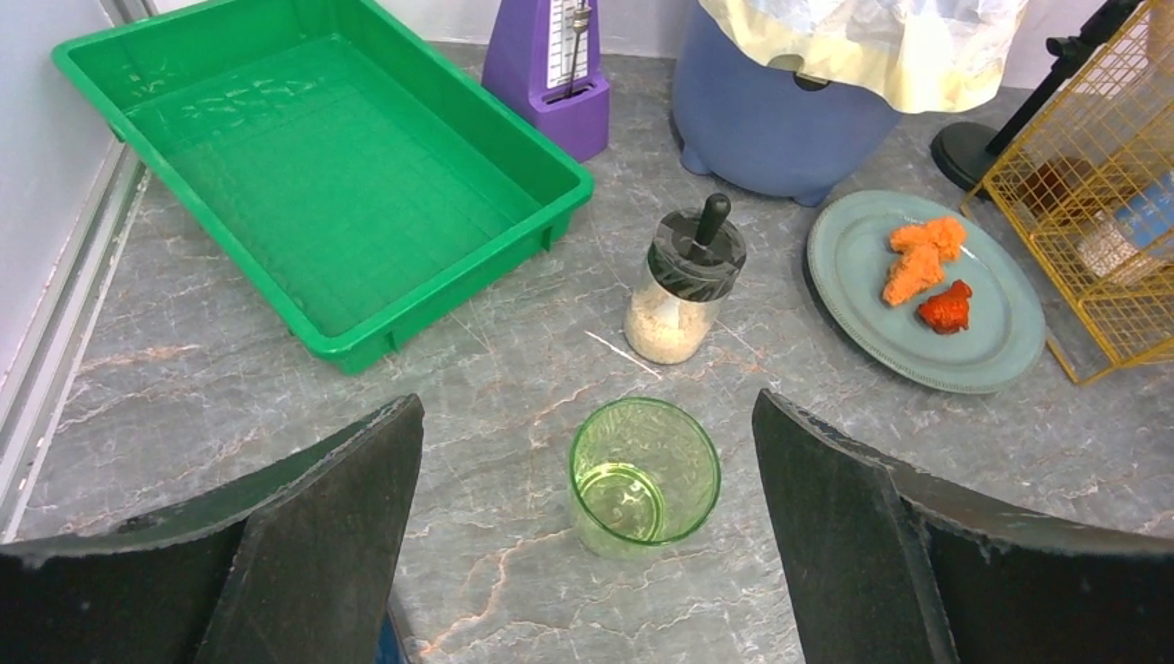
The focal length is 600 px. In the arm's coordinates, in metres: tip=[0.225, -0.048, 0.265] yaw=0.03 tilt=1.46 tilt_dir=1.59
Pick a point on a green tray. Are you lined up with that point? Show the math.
Green tray: pixel (373, 186)
Where the gripper would land if lowered vertically: (530, 594)
Error right in the picture ≈ -0.154 m
Error up in the picture ≈ 0.320 m
Picture right, in the arm's axes = (cos(yaw), sin(yaw)) = (cos(0.03), sin(0.03)) = (1.000, 0.030)
Picture up, in the arm's axes = (-sin(yaw), cos(yaw)) = (-0.030, 1.000)
Move = error right × picture right + error up × picture up = -0.154 × (1.000, 0.030) + 0.320 × (-0.030, 1.000) = (-0.164, 0.315) m
Target = tip + move = (0.225, -0.048) + (-0.164, 0.315) = (0.061, 0.267) m
Length of the move = √((-0.164)² + 0.315²) = 0.355 m
Lined up (within 0.02 m)? 0.355 ≥ 0.02, so no
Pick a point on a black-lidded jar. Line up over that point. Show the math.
Black-lidded jar: pixel (691, 270)
Where the gripper would land if lowered vertically: (530, 594)
Error right in the picture ≈ 0.084 m
Error up in the picture ≈ 0.174 m
Picture right, in the arm's axes = (cos(yaw), sin(yaw)) = (cos(0.03), sin(0.03)) = (1.000, 0.030)
Picture up, in the arm's axes = (-sin(yaw), cos(yaw)) = (-0.030, 1.000)
Move = error right × picture right + error up × picture up = 0.084 × (1.000, 0.030) + 0.174 × (-0.030, 1.000) = (0.079, 0.177) m
Target = tip + move = (0.225, -0.048) + (0.079, 0.177) = (0.304, 0.129) m
Length of the move = √(0.079² + 0.177²) = 0.194 m
Lined up before the move (within 0.02 m)? 0.194 ≥ 0.02, so no
